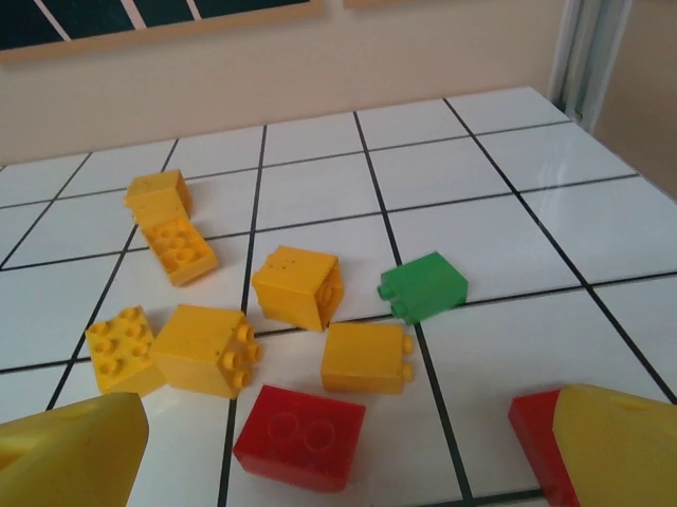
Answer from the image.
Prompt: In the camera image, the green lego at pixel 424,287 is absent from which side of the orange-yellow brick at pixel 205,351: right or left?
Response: left

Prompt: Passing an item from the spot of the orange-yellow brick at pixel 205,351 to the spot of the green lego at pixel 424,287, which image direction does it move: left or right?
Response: right

